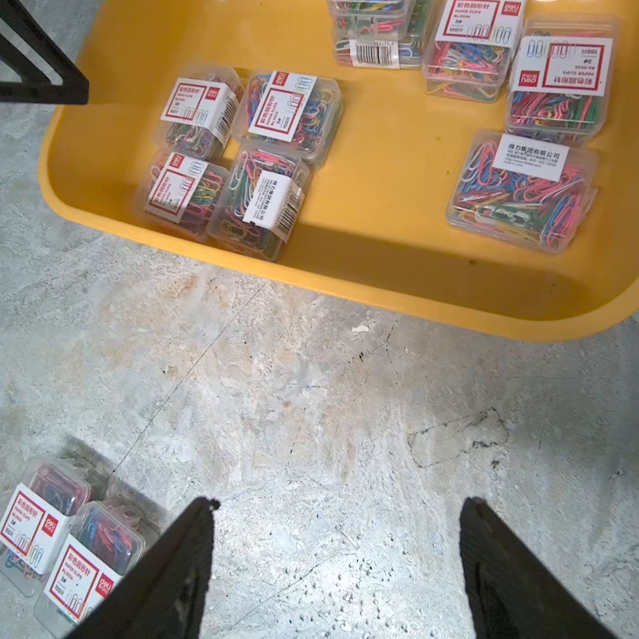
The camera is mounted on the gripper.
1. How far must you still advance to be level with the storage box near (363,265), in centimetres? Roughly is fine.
17 cm
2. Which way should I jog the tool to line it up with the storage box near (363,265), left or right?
Right
